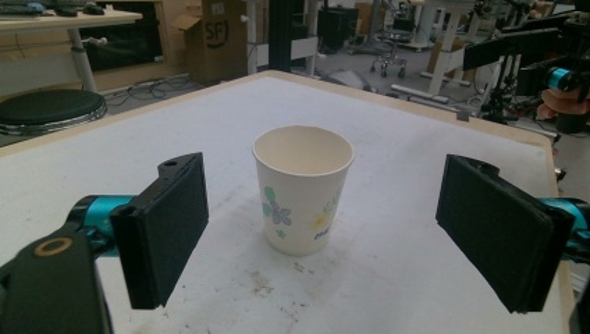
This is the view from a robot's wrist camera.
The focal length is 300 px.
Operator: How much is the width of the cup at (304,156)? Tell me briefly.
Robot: About 0.057 meters, judging by the image.
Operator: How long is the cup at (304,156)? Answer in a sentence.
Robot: I'd guess 0.097 meters.
